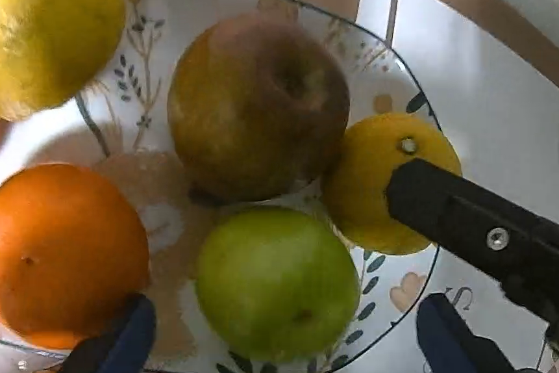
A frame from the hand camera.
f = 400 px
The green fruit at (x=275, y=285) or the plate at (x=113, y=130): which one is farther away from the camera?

The plate.

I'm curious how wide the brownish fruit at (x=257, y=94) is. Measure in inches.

2.3 inches.

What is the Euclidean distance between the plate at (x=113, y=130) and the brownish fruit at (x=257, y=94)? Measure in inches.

2.8 inches.

